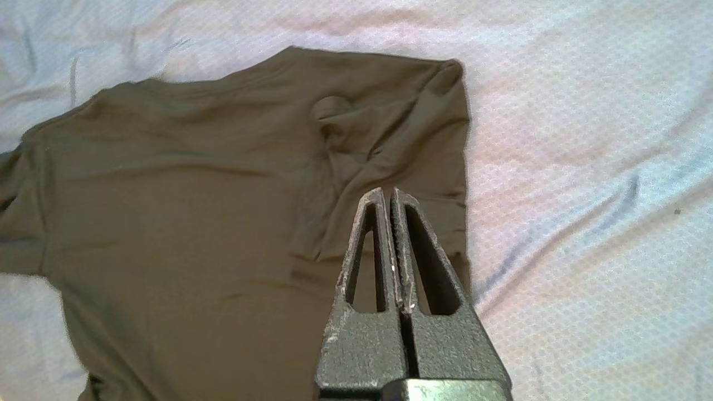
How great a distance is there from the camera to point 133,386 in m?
0.418

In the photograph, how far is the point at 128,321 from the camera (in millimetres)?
410

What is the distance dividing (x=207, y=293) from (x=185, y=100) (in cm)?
21.1

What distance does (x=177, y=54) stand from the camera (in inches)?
16.01

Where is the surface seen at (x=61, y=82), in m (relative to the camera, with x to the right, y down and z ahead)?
(-0.360, -0.147, 0.432)

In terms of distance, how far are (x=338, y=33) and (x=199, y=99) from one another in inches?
6.49

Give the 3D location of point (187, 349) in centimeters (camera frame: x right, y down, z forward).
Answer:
(-19.1, 16.4, 40.0)

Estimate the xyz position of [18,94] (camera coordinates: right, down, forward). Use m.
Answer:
(-0.421, -0.135, 0.442)

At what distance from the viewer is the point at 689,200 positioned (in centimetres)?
31.8

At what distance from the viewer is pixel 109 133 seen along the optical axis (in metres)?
0.409

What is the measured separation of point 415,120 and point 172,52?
0.954 ft

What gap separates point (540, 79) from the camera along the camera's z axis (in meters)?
0.344

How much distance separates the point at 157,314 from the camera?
40.3 centimetres

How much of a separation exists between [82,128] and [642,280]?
61.1cm

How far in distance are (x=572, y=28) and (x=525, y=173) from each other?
0.478 ft

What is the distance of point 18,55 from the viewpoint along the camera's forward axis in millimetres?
443

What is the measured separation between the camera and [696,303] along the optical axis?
0.318 m

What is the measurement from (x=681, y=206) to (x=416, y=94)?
26.1 cm
